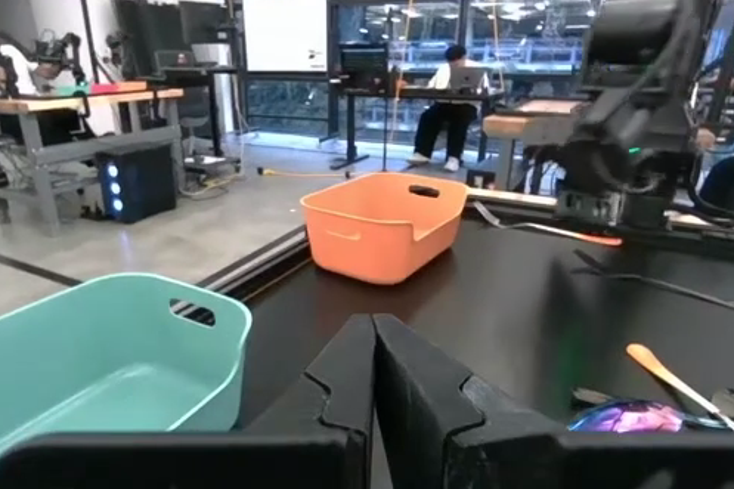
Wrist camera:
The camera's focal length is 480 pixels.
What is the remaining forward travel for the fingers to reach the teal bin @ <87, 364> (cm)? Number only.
19.9
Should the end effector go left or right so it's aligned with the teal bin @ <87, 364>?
left
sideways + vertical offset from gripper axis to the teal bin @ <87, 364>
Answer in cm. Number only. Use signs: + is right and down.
(-18.4, 13.8)
